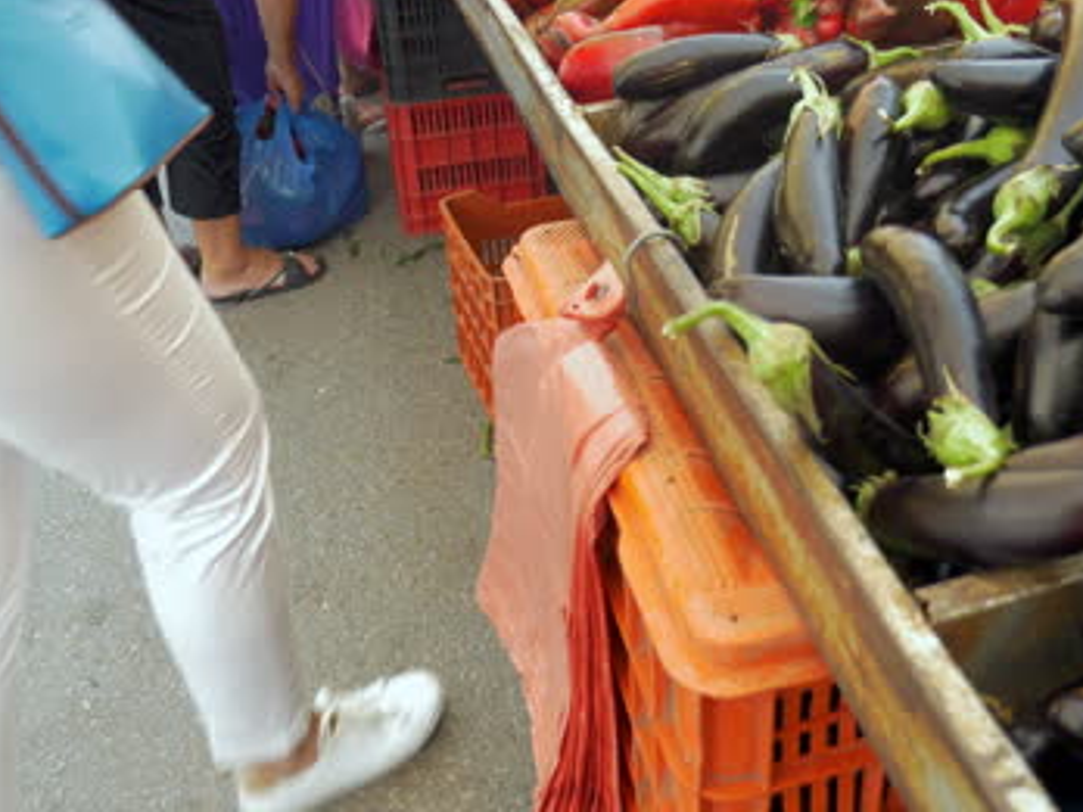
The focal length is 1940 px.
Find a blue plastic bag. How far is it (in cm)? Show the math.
Location: (297, 175)
Endpoints: (272, 104), (315, 241)
Span in pixels = √((315 - 272)² + (241 - 104)²) = 144 px
True span ≈ 28.0 cm
Depth = focal length · true span / span in pixels = 1940 · 28.0 / 144 = 377.2 cm
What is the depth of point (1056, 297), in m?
1.94
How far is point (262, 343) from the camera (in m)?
3.50
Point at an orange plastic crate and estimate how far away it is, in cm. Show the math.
Location: (483, 275)
Endpoints: (483, 406), (496, 200)
Span in pixels = √((496 - 483)² + (406 - 200)²) = 206 px
True span ≈ 32.2 cm
Depth = focal length · true span / span in pixels = 1940 · 32.2 / 206 = 303.2 cm
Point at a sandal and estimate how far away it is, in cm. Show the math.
Location: (278, 281)
Endpoints: (216, 303), (325, 262)
Span in pixels = √((325 - 216)² + (303 - 262)²) = 116 px
True span ≈ 22.2 cm
Depth = focal length · true span / span in pixels = 1940 · 22.2 / 116 = 371.3 cm
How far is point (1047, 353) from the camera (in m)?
1.95
